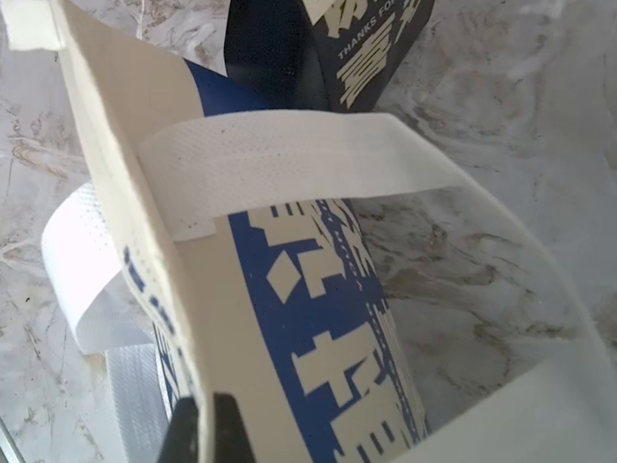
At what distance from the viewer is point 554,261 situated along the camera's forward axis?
323 mm

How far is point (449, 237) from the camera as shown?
1.087 ft

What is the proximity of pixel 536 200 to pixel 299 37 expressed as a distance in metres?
0.193

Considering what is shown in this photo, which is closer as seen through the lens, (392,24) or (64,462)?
(392,24)

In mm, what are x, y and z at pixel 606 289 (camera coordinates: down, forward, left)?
(28, 318, -169)

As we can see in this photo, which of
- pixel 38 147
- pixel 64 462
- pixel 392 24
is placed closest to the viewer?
pixel 392 24

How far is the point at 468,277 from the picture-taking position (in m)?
0.327

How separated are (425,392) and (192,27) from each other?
32.0 cm

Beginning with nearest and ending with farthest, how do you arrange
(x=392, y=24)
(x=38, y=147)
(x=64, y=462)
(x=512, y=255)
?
1. (x=392, y=24)
2. (x=512, y=255)
3. (x=64, y=462)
4. (x=38, y=147)

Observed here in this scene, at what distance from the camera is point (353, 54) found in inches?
9.45

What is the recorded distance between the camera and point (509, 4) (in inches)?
13.48

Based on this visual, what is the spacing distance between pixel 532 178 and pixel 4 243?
0.432 metres

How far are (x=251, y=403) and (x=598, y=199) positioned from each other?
0.278 metres

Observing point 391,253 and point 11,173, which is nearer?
point 391,253

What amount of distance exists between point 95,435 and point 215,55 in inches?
12.12

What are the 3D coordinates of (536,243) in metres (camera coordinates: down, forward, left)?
(0.004, 0.324, -0.137)

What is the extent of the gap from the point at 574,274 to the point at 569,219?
1.24 inches

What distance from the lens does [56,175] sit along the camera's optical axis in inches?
14.87

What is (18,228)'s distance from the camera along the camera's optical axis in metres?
0.377

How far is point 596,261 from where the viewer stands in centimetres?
32.0

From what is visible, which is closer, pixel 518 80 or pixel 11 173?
pixel 518 80

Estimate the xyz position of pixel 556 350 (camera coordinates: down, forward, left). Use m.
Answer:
(0.062, 0.318, -0.141)

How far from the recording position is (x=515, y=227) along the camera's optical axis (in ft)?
1.070
